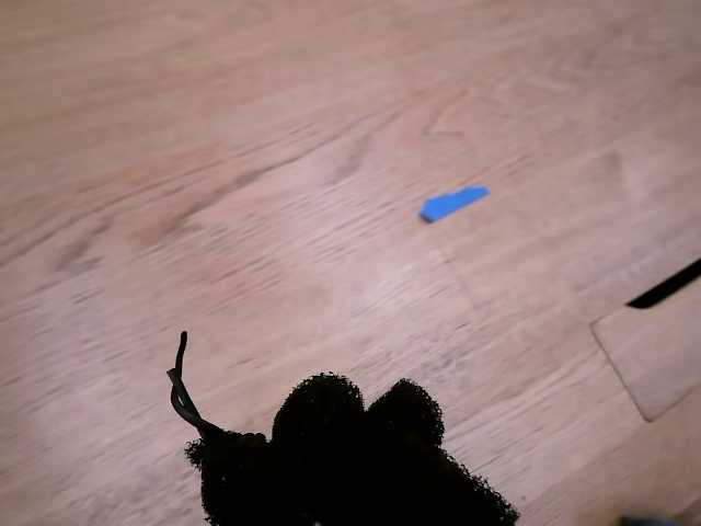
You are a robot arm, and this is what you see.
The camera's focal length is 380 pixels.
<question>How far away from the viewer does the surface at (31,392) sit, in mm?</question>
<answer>258</answer>
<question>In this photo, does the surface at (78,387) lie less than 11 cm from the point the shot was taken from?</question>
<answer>No</answer>
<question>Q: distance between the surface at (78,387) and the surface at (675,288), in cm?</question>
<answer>49</answer>
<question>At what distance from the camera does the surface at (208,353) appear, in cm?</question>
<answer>28</answer>
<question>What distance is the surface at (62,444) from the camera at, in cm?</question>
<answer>25</answer>
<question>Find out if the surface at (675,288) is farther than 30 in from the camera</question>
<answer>No</answer>
